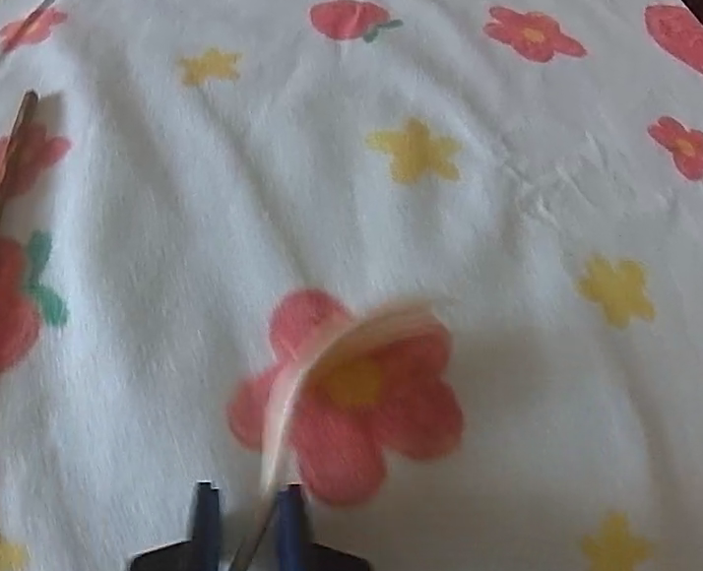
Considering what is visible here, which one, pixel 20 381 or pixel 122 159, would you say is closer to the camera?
pixel 20 381

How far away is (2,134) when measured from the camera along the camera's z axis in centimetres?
18.7

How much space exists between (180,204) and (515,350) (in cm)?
10.1

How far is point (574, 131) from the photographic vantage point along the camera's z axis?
202 millimetres

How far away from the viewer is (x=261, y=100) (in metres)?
0.198

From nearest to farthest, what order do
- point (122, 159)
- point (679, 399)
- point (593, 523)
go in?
point (593, 523) < point (679, 399) < point (122, 159)

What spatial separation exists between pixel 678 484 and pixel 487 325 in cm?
6.6

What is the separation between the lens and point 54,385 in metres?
0.135

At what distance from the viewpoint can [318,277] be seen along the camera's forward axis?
0.158 m

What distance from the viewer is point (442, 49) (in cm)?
22.3

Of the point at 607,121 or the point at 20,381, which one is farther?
the point at 607,121

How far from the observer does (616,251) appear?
0.172m

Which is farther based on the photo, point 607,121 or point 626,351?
point 607,121

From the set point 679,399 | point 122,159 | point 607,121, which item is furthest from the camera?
point 607,121

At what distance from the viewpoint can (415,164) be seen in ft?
0.605

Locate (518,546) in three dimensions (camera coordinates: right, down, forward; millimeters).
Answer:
(39, 56, 122)

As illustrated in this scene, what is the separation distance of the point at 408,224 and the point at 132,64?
124 millimetres

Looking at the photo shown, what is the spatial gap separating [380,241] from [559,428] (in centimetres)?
6.8

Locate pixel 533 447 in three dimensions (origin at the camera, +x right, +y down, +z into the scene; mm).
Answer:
(44, 37, 136)

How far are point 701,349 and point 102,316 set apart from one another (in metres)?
0.167

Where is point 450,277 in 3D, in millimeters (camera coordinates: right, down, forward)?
(27, -3, 161)

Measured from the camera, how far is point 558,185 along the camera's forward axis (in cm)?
18.6

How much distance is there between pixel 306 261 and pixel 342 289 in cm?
1.3
